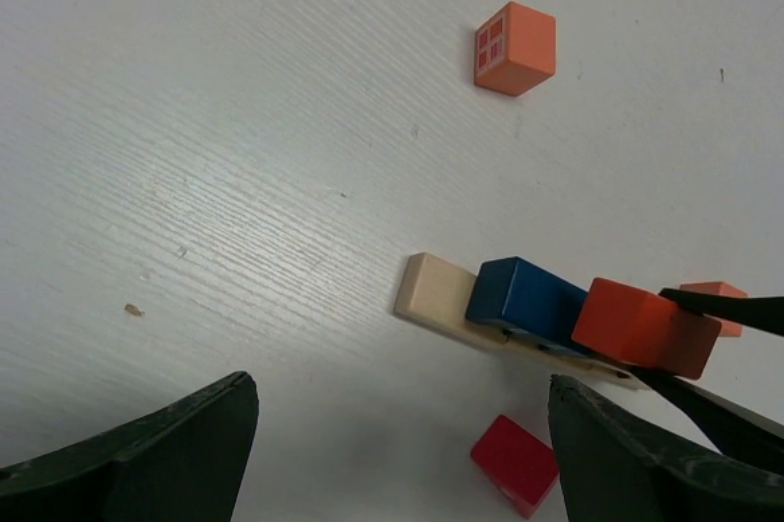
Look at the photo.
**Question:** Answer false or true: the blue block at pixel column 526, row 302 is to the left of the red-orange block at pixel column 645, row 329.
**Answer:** true

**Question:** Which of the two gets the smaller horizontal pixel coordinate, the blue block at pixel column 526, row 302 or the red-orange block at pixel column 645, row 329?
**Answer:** the blue block

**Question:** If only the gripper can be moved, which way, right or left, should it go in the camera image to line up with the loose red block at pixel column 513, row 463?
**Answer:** right

